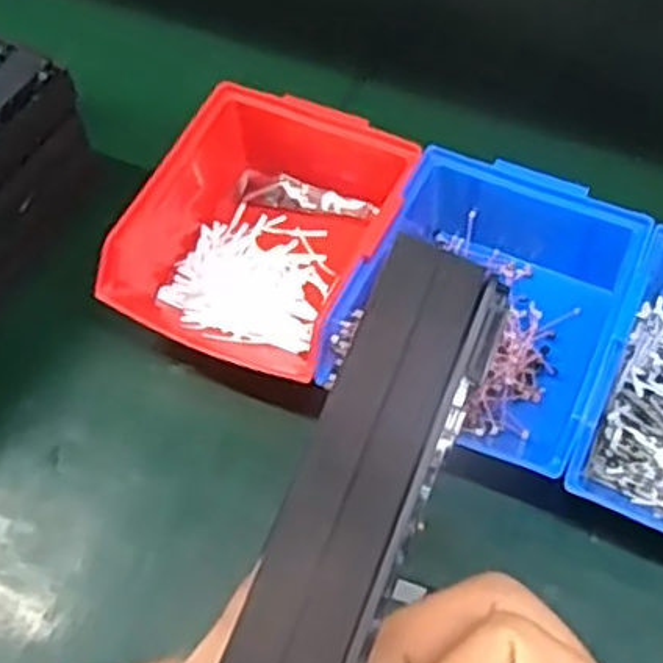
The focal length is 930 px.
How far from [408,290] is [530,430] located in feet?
0.836

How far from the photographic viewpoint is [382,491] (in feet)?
0.613

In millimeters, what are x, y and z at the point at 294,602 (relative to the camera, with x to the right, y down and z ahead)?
(-6, 51, 181)

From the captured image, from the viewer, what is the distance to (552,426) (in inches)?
17.16

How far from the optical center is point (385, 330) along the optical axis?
197 millimetres

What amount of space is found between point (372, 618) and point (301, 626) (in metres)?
0.014

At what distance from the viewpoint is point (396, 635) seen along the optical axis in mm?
202

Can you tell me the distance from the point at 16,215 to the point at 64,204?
0.030 metres

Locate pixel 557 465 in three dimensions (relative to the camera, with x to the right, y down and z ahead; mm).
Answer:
(105, 61, 424)

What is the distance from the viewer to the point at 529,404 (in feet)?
1.453

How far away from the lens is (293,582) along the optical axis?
0.182 meters

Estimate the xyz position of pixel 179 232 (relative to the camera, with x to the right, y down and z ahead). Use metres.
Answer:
(-0.082, -0.055, 0.519)

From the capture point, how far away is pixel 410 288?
7.82 inches

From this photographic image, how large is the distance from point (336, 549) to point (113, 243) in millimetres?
304

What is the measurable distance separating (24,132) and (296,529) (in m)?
0.335

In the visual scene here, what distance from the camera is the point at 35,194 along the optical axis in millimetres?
491

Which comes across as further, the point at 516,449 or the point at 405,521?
the point at 516,449

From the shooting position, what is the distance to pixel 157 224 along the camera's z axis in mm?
514
